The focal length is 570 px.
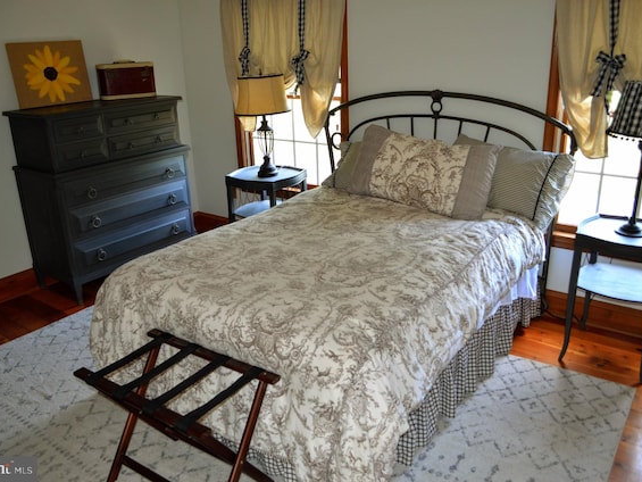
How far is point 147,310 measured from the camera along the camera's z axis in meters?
2.25

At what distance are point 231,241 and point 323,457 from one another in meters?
1.16

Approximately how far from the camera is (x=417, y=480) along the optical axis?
214cm

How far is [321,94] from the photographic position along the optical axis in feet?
12.4

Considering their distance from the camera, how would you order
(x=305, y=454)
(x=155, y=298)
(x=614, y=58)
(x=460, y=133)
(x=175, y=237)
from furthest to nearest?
(x=175, y=237) > (x=460, y=133) > (x=614, y=58) > (x=155, y=298) > (x=305, y=454)

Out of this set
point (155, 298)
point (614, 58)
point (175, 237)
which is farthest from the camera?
point (175, 237)

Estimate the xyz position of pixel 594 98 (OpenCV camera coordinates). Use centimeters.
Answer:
(137, -71, 286)

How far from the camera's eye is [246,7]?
394 cm

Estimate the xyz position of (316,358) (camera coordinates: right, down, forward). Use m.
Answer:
(-0.01, 0.37, 1.79)

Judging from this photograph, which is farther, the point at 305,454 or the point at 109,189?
the point at 109,189

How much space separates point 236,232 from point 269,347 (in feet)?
3.23

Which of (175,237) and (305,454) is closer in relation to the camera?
(305,454)

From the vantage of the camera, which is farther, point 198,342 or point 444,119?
point 444,119

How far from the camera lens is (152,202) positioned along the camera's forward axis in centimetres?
393

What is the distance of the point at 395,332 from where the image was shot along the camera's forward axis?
6.25ft

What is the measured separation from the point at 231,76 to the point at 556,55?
226cm

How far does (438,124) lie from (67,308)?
2.54m

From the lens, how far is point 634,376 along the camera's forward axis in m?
2.74

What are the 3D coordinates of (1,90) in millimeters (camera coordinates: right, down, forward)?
(-1928, -909, 3463)

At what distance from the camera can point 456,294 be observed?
7.29 feet

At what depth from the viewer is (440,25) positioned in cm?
326

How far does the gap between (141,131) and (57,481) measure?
234cm

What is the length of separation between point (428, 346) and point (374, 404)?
14.5 inches
